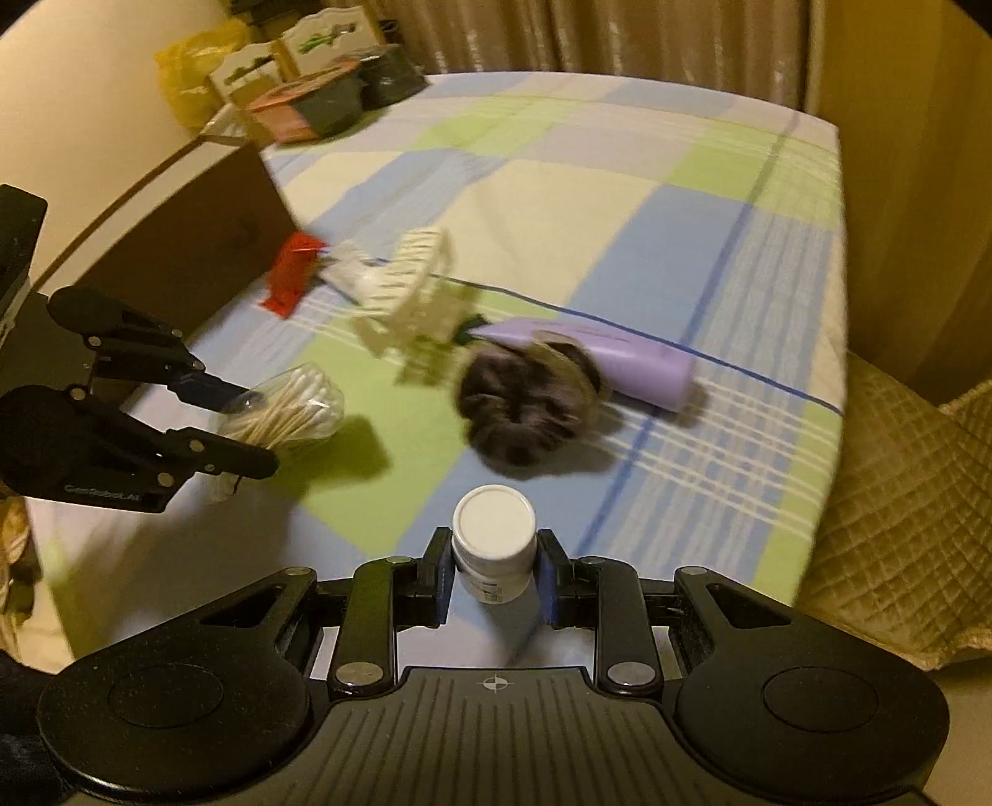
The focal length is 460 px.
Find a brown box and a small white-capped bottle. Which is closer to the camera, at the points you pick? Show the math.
Brown box: pixel (185, 247), depth ≈ 30.3 cm
Small white-capped bottle: pixel (494, 543), depth ≈ 11.7 cm
Comparison: 11.7 < 30.3
Closer to the camera: small white-capped bottle
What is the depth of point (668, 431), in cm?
21.1
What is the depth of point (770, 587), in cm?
16.1
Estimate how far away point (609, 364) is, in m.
0.209
